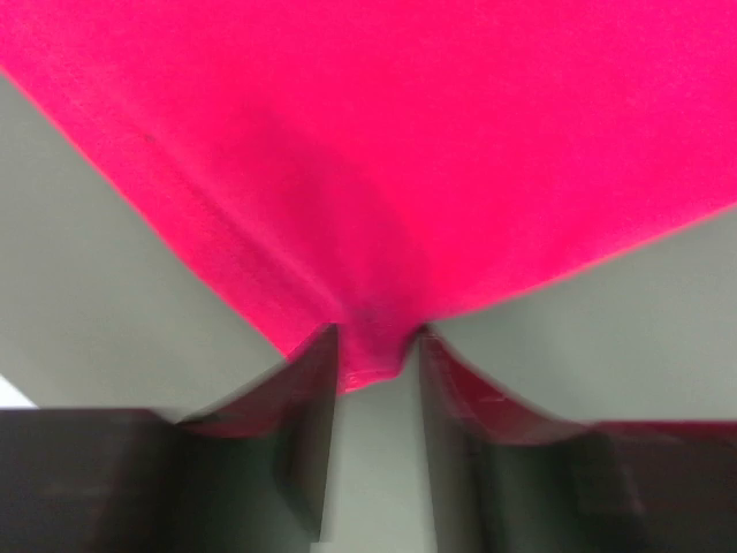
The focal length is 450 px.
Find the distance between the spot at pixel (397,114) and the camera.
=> 0.124 m
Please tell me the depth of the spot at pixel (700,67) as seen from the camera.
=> 0.102 m
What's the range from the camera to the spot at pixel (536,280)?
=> 0.135 m
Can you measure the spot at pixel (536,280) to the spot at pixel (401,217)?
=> 0.045 m
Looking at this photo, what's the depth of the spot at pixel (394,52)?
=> 0.117 m
